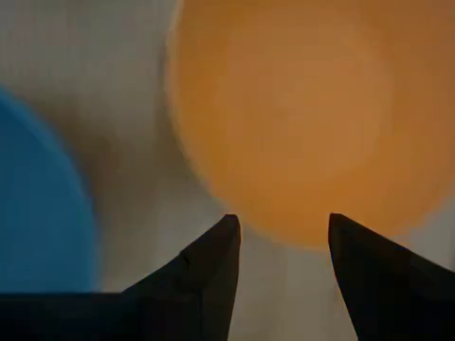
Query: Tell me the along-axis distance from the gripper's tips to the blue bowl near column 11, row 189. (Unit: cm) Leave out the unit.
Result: 6.0
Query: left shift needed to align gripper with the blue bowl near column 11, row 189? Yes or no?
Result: yes
